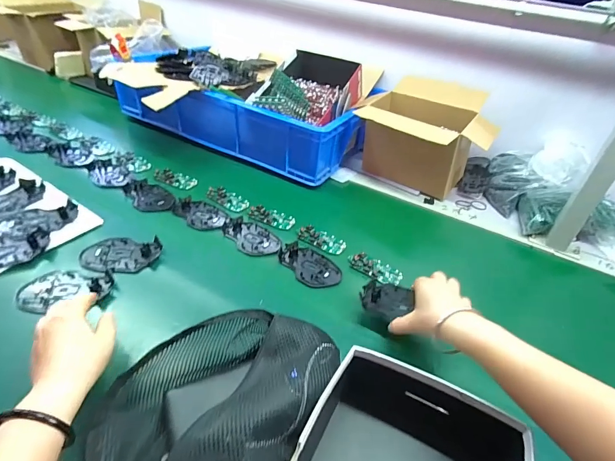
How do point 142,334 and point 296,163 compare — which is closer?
point 142,334

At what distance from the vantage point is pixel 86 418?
380 mm

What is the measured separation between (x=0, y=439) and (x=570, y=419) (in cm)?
45.8

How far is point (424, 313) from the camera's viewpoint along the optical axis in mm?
409

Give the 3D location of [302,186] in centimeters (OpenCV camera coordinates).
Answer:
(-0.9, -10.3, 82.0)

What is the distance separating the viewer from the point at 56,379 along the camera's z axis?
1.158 feet

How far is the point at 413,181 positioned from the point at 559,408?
0.619 meters

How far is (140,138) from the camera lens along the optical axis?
104.4cm

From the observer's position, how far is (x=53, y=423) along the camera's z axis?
1.056 feet

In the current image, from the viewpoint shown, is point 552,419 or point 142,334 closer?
point 552,419

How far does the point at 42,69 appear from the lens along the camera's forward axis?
4.119 ft

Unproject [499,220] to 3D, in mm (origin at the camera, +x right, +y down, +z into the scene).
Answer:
(427, -22, 752)

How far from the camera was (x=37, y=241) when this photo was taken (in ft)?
1.952

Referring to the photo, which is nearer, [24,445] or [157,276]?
[24,445]

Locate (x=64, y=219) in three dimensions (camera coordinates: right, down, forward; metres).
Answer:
(-0.414, -0.020, 0.642)

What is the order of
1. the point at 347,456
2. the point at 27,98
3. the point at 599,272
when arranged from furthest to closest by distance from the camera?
the point at 27,98 → the point at 599,272 → the point at 347,456

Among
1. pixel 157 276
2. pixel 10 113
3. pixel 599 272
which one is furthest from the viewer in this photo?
pixel 10 113

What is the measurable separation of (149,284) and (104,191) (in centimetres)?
27.8

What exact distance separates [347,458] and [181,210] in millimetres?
515

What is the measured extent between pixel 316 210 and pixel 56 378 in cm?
58.7

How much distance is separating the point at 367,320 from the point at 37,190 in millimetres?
657

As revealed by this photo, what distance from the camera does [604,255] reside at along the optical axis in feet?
2.223

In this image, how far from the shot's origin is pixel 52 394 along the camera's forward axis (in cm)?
34.2
